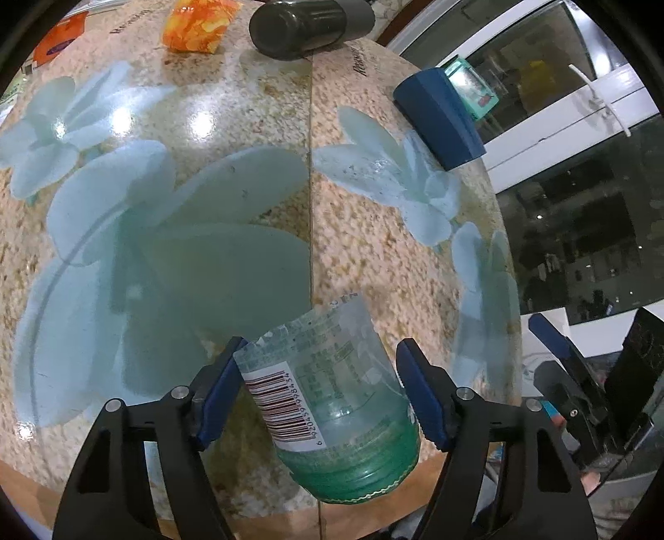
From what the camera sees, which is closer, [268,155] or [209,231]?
[209,231]

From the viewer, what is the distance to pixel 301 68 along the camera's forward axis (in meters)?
0.19

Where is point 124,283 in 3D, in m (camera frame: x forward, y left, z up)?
(0.097, 0.101, -0.004)

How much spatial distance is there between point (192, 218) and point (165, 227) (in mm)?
16

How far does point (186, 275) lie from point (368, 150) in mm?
175

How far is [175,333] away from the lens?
0.347ft

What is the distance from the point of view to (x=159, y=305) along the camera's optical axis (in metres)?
0.10

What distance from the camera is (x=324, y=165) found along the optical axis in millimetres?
172

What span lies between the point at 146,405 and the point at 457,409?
0.346ft

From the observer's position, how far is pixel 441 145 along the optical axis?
236mm

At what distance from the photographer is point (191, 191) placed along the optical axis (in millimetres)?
124

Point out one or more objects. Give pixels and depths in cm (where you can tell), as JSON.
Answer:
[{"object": "clear plastic cup", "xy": [332, 398]}, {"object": "speckled table", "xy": [250, 124], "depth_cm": 15.1}]

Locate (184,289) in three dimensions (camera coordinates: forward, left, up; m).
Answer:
(0.113, 0.071, -0.007)

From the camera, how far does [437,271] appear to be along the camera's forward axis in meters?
0.20

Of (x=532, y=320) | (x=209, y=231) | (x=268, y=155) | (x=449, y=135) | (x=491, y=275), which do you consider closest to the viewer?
(x=209, y=231)

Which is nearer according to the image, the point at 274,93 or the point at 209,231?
the point at 209,231

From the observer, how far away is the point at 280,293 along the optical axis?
0.14 metres

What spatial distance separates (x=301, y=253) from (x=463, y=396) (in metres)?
0.11
